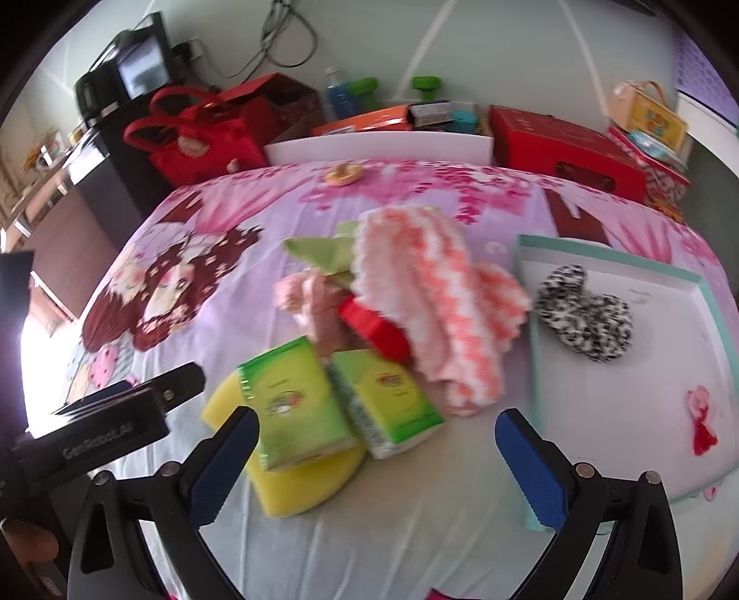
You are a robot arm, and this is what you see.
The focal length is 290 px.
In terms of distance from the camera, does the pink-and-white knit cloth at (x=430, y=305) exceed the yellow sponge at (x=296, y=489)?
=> Yes
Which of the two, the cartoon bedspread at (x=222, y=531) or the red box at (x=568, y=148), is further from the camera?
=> The red box is deeper.
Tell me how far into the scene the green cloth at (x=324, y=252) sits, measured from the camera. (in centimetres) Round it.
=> 17cm, roughly.
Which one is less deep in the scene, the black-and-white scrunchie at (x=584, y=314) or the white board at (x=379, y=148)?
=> That would be the black-and-white scrunchie.
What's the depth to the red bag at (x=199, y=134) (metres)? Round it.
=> 0.38m, roughly.
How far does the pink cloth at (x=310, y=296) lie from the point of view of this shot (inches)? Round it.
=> I'd estimate 7in.
